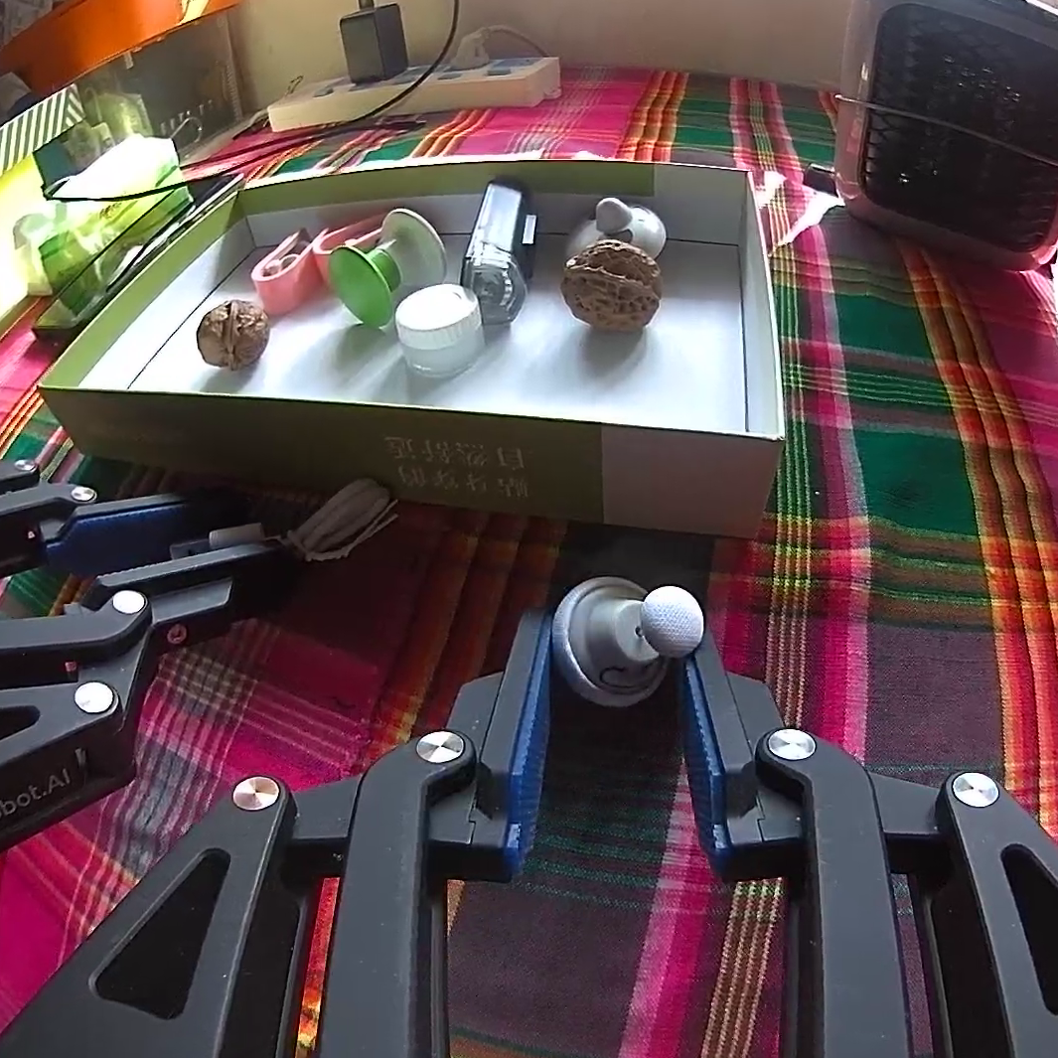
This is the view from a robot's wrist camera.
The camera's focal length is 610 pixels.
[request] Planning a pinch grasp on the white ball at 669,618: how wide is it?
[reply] 11mm
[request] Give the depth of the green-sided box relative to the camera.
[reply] 123mm
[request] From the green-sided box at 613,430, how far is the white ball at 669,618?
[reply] 41mm
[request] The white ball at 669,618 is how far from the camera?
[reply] 102mm
